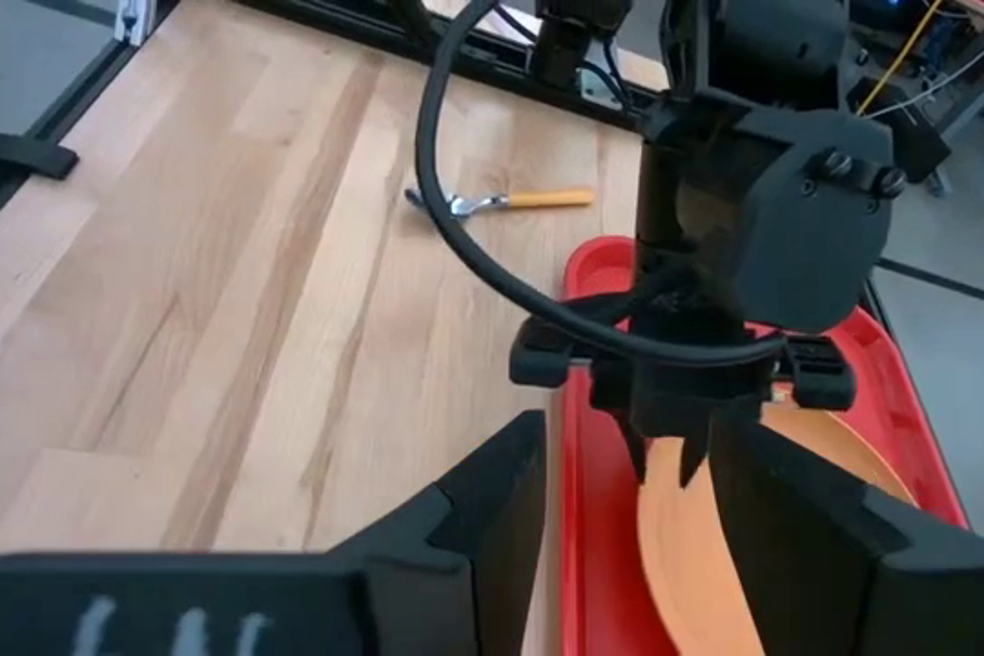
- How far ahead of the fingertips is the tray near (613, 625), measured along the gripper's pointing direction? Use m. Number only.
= 0.170
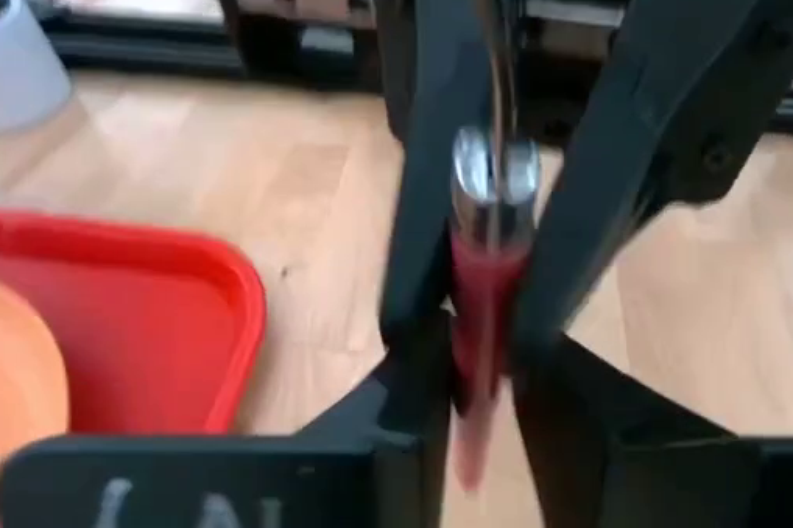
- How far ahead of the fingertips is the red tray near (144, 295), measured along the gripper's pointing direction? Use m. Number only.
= 0.162
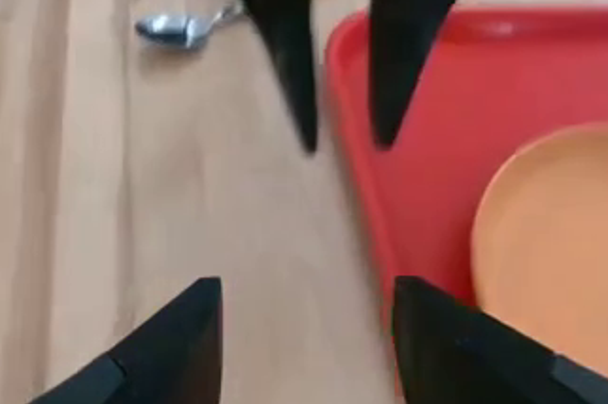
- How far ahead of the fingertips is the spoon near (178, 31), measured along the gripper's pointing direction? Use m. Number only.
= 0.375
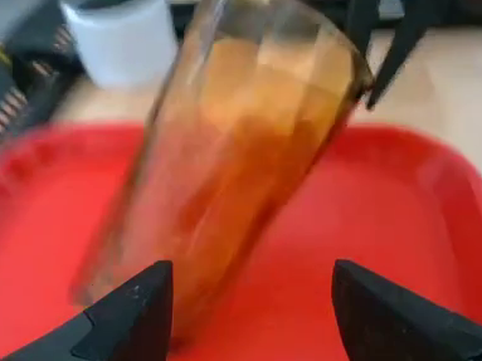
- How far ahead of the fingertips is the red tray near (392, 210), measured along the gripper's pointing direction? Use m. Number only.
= 0.156
